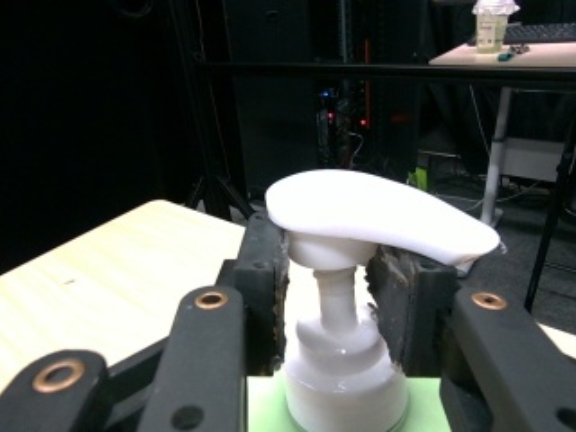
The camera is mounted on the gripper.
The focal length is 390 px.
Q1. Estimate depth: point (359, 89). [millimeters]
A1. About 2027 millimeters from the camera.

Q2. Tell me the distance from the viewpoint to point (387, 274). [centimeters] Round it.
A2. 9 centimeters, roughly.

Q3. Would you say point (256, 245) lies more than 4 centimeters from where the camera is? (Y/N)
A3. Y

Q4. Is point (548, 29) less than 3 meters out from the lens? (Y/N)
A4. Y

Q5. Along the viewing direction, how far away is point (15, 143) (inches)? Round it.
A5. Looks like 46 inches.

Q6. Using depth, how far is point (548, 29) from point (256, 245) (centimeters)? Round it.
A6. Around 143 centimeters.

